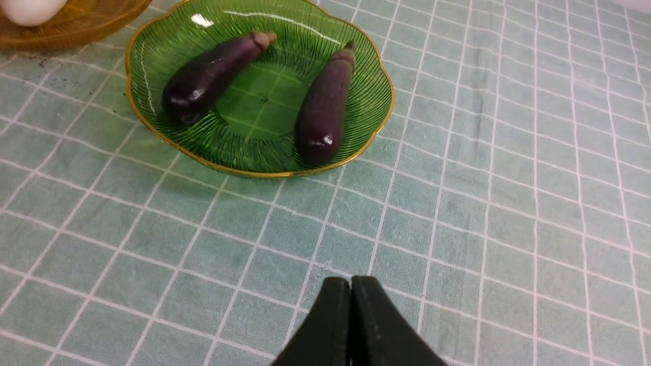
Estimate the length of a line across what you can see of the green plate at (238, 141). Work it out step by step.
Physical size ≈ 24.5 cm
Edge pixels: (126, 88), (392, 88)
Size in the image = 392 - 126 = 266 px
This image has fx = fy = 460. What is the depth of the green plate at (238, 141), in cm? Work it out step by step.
Depth = focal length · physical size / size in the image = 460 · 24.5 / 266 = 42.4 cm
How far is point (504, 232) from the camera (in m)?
0.429
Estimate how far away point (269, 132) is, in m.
0.445
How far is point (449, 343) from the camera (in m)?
0.359
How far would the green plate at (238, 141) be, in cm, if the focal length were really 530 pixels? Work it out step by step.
Depth = focal length · physical size / size in the image = 530 · 24.5 / 266 = 48.8 cm
